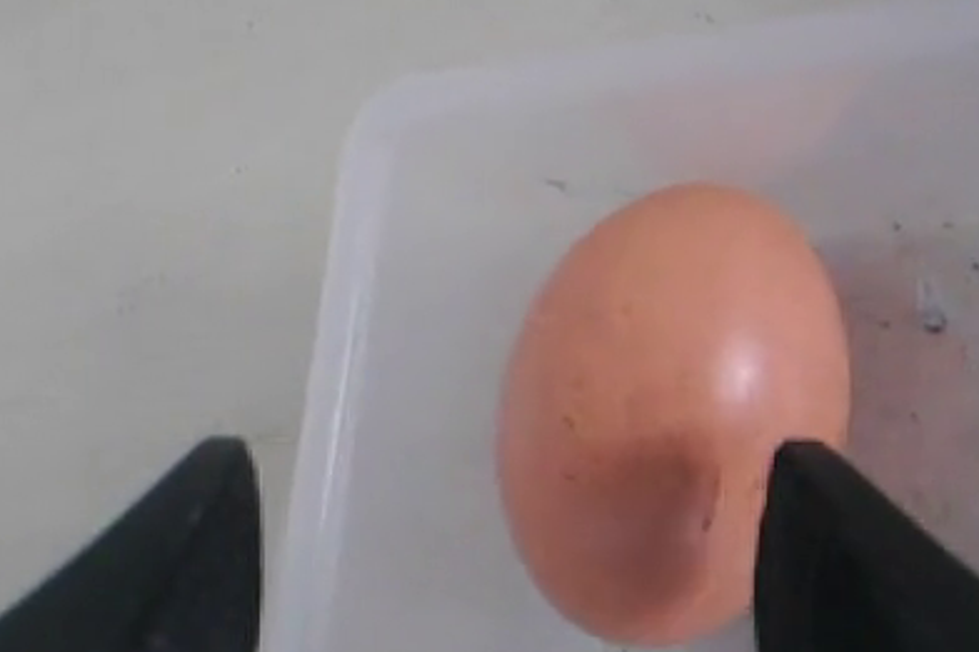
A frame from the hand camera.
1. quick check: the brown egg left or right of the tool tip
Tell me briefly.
Hmm, right.
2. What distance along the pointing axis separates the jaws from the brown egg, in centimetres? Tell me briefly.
Something like 2.2 centimeters.
